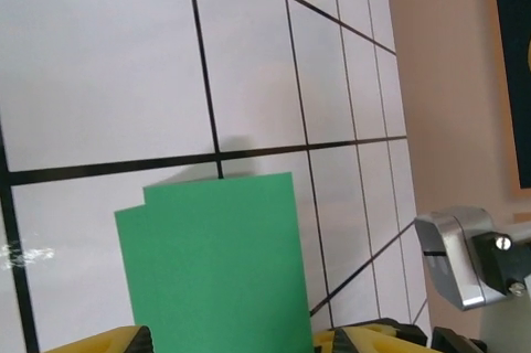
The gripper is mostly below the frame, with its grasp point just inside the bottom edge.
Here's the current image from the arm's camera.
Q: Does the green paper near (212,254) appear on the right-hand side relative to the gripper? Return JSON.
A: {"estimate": false}
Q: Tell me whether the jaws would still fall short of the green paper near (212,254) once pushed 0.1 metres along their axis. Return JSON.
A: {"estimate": false}
